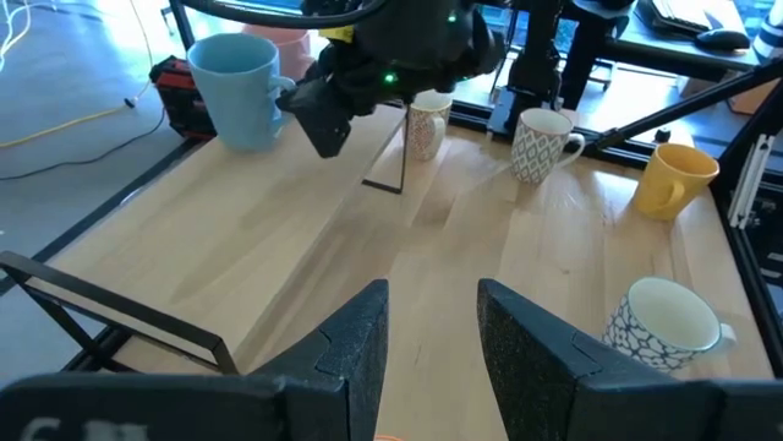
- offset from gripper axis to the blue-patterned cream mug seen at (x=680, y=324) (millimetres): 283 right, then 178 down
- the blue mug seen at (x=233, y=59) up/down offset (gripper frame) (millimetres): 79 up
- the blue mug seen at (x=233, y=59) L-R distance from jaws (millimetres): 192 left
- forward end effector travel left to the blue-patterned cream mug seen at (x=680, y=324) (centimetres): 25
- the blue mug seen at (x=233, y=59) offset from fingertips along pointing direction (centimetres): 38
